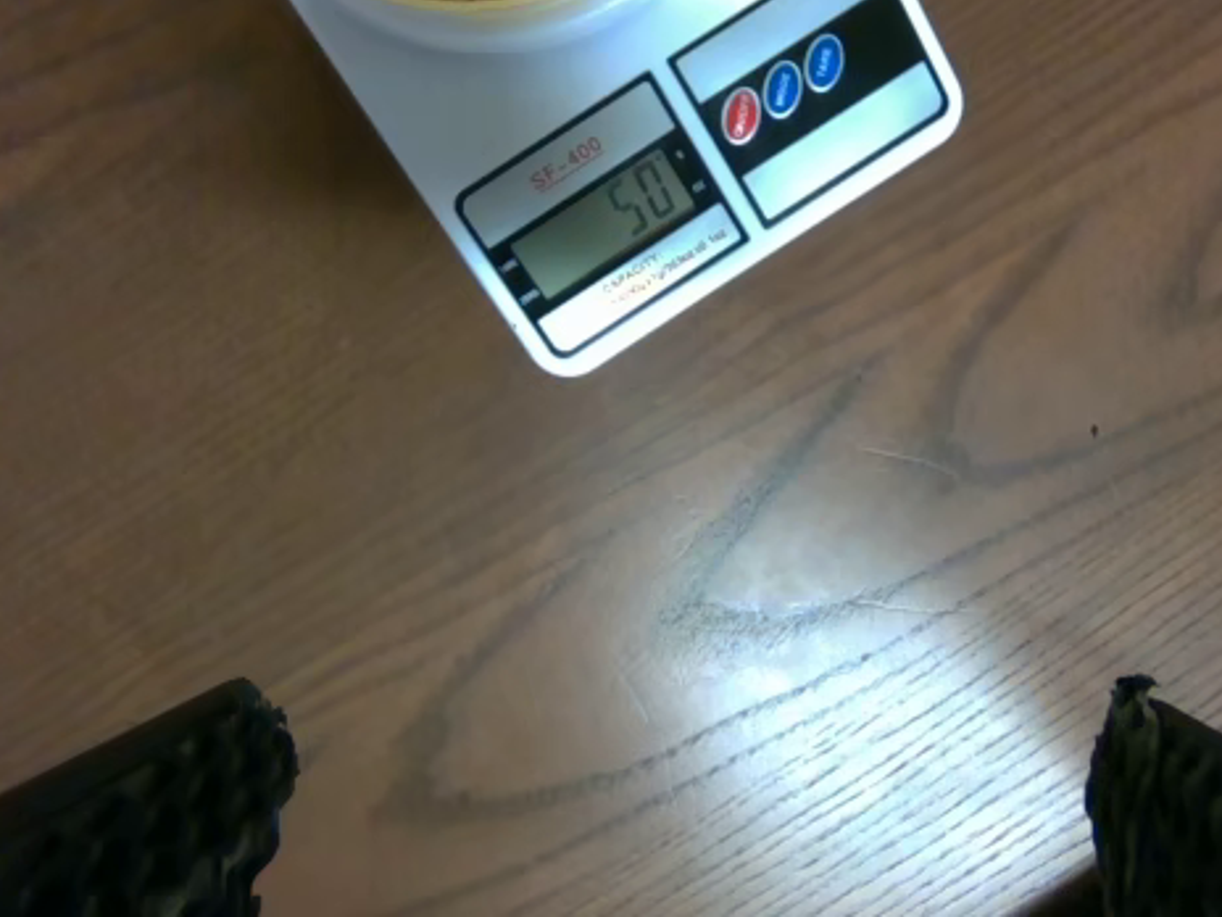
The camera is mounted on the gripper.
A grasp on the display requires a jaw opening of about 1.9 cm.
From where the picture was taken, the scale is about 24.5 cm away.
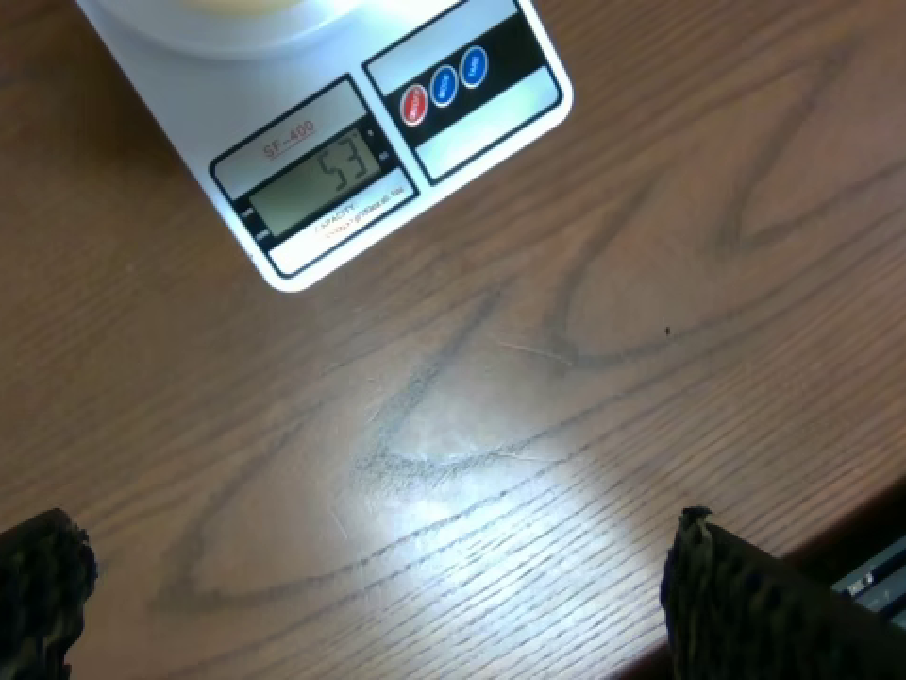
From where the picture was taken, the scale is about 24.2 cm away.
